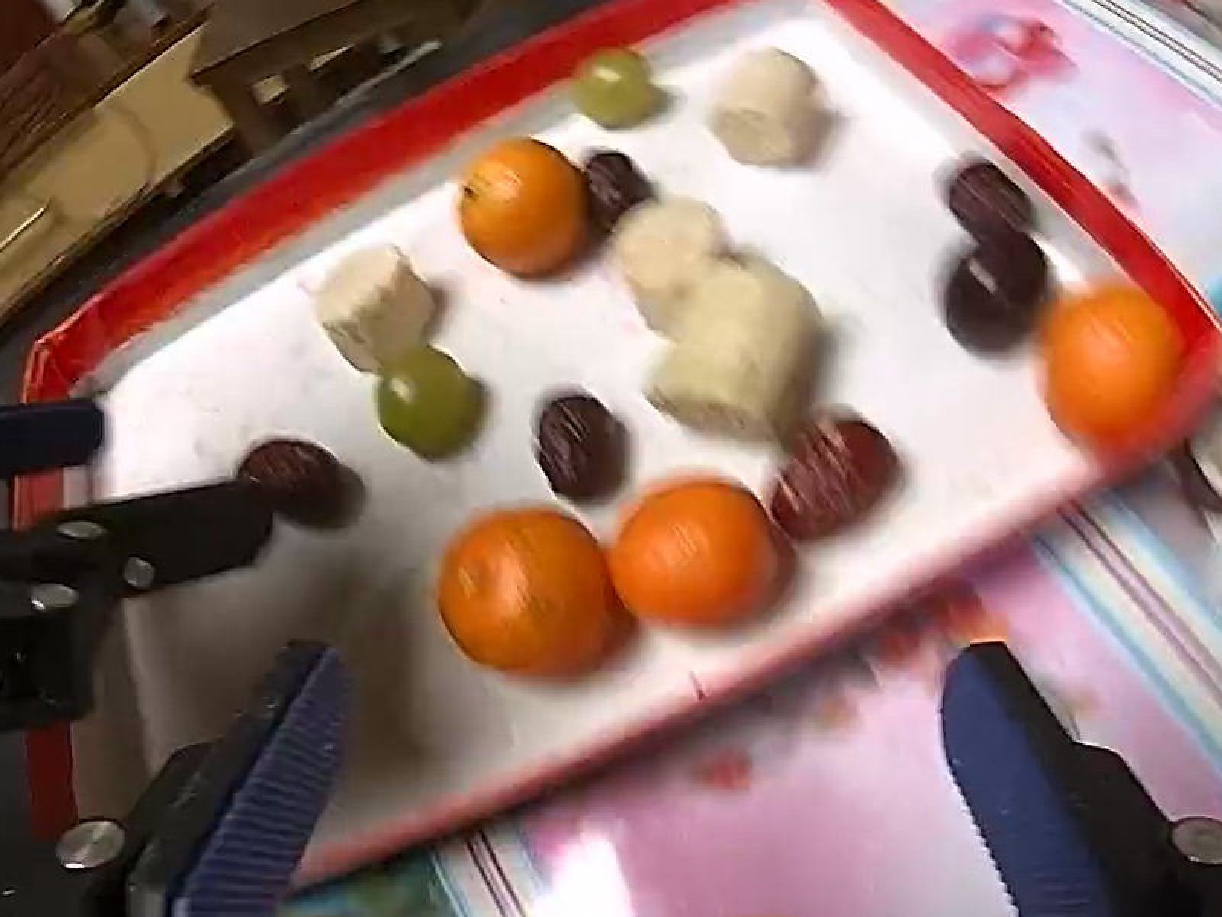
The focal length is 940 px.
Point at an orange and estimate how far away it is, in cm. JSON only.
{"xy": [527, 209], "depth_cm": 24.6}
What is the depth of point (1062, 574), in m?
0.189
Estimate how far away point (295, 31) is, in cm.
101.4
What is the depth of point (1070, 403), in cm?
18.7
